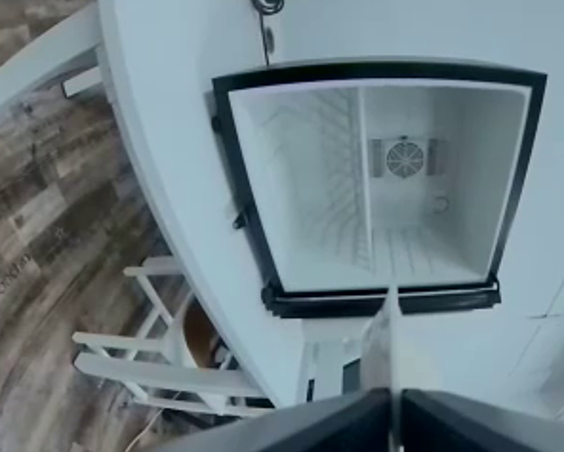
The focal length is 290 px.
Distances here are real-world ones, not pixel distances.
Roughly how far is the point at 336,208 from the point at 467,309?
15.06 inches

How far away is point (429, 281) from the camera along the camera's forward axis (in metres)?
0.498

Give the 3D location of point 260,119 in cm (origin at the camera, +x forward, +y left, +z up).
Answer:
(46.8, 4.0, 16.8)

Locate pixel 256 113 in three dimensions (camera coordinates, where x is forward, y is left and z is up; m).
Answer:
(0.454, 0.045, 0.172)

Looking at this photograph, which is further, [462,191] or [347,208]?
[347,208]

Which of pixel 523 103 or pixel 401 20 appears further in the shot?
pixel 401 20

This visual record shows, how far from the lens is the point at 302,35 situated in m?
0.880

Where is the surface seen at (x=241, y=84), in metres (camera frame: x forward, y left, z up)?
(0.388, 0.063, 0.186)

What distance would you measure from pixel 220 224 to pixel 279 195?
0.143m

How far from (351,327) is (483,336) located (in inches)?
62.90

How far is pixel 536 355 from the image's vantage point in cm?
154.3

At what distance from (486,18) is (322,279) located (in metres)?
0.968

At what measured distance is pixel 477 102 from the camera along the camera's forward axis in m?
0.434

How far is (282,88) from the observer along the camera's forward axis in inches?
14.76

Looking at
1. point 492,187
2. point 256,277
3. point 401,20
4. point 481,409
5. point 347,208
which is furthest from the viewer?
point 401,20

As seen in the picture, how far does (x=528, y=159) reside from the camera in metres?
0.322

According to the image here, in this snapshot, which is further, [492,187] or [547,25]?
[547,25]

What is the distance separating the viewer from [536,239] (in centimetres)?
104.4

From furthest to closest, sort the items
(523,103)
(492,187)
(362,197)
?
1. (362,197)
2. (492,187)
3. (523,103)

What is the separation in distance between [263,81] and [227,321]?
0.356 m

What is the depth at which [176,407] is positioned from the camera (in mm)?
1033

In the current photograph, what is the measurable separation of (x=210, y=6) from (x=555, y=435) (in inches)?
22.12

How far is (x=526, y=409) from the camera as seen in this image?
1.766 meters
